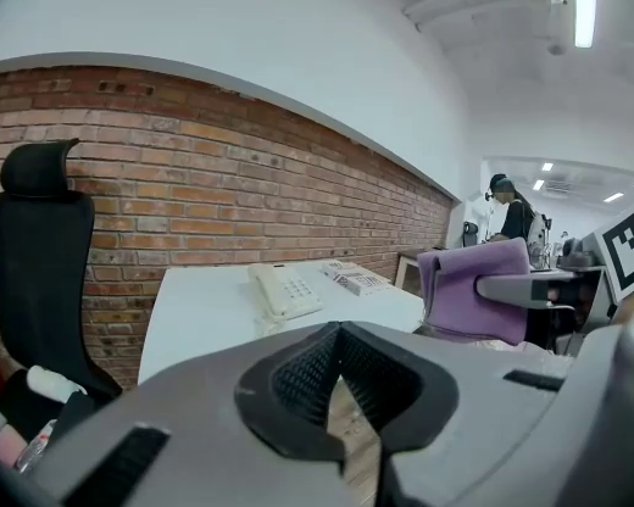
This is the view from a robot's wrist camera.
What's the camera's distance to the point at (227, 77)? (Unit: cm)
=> 42.5
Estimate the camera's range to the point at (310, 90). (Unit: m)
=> 0.570
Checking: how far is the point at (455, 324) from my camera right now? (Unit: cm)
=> 18.2
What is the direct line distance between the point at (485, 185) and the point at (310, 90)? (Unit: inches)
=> 113.1
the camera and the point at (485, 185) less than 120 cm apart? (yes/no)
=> no
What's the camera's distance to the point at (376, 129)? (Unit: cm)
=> 82.1
